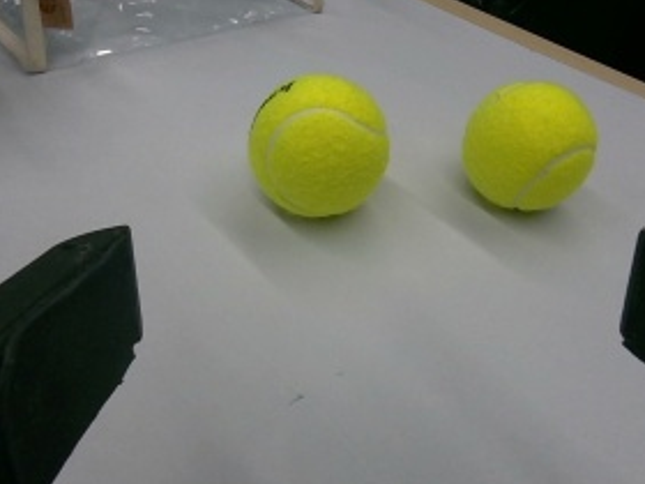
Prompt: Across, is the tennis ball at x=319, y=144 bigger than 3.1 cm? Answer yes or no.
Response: Yes

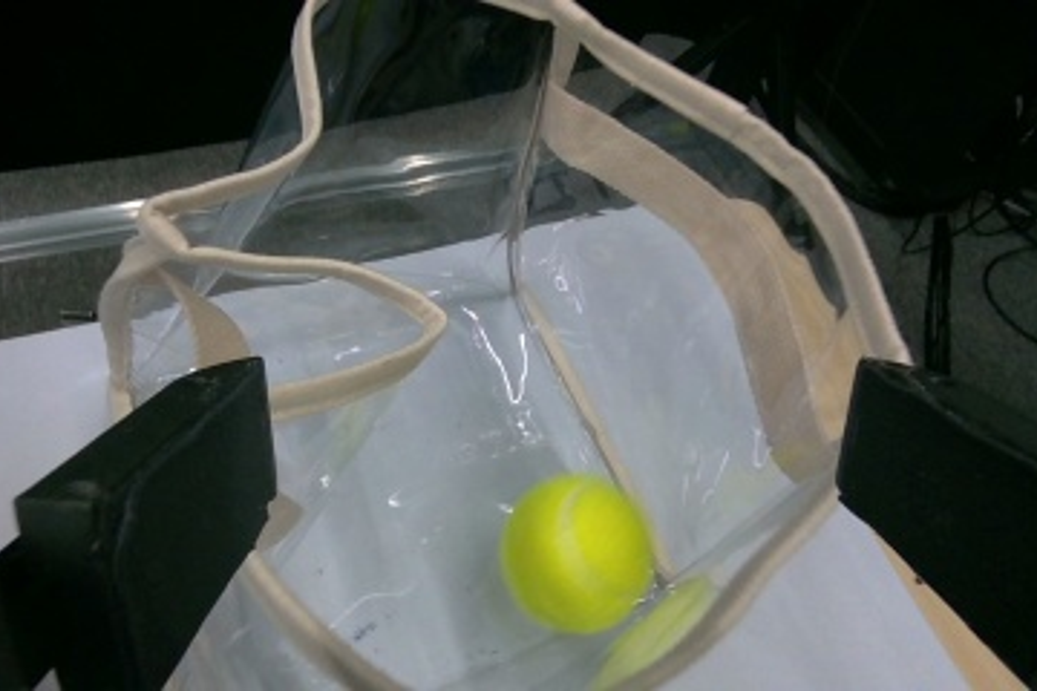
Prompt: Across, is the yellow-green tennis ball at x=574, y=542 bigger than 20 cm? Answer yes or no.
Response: No

